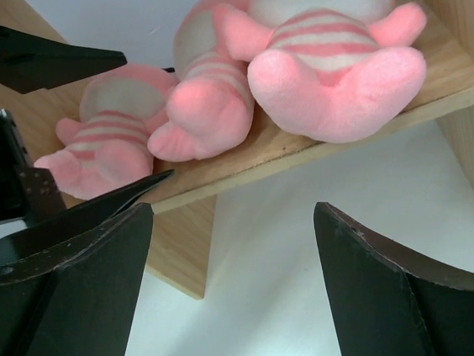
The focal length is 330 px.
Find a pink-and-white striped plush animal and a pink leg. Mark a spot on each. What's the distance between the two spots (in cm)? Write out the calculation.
Pink-and-white striped plush animal: pixel (210, 107), depth ≈ 23.2 cm
Pink leg: pixel (348, 111), depth ≈ 18.8 cm
Offset in the image plane ≈ 8.3 cm
Depth offset = 23.2 − 18.8 = 4.4 cm
Distance = √(offset in the image plane² + depth offset²) = √(8.3² + 4.4²) = 9.4 cm
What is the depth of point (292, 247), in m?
0.454
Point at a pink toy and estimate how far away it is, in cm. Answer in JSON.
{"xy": [335, 68], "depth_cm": 18.7}
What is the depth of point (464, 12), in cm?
19.6
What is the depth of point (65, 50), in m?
0.203
